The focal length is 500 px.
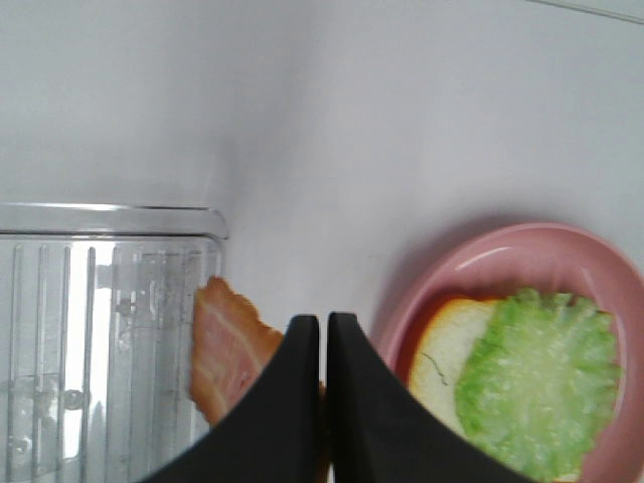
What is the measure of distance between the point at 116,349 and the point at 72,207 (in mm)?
75

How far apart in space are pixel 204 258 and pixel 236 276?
0.80 inches

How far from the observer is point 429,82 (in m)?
0.30

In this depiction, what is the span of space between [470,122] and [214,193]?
0.16 m

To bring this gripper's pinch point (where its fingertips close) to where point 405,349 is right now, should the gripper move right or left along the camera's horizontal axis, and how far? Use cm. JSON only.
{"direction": "right", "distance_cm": 4.9}

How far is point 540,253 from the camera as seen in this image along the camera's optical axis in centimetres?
31.3

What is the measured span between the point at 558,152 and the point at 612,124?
4.7 cm

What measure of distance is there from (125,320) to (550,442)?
0.841 feet

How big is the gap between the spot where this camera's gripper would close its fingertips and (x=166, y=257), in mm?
161

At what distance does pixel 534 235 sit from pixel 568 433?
0.12 metres

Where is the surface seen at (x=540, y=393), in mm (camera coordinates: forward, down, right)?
(297, 104, 131)

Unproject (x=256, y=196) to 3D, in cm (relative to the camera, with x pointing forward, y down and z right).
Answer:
(27.2, -1.2, -3.5)

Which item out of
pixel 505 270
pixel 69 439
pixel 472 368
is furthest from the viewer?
pixel 505 270

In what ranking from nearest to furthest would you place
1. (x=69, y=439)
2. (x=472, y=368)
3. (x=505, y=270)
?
(x=69, y=439) < (x=472, y=368) < (x=505, y=270)

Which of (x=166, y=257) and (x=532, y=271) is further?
(x=532, y=271)

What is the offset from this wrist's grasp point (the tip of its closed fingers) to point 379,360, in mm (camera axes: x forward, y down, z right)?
(-27, -5, 11)

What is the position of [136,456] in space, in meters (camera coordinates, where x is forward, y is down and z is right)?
(0.260, 0.123, -0.095)

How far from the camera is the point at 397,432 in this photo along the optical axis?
0.07m

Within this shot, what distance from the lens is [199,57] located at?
0.26 metres

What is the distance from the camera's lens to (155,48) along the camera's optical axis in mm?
253

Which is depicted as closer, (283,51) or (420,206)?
(283,51)

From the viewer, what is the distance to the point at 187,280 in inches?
10.35

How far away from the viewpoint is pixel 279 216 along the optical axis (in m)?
0.28

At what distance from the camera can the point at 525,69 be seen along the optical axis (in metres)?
0.32

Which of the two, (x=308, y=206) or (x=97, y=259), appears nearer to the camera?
(x=97, y=259)

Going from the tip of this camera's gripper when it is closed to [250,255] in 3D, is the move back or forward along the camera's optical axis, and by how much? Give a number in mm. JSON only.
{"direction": "forward", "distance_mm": 152}

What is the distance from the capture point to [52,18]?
239 millimetres
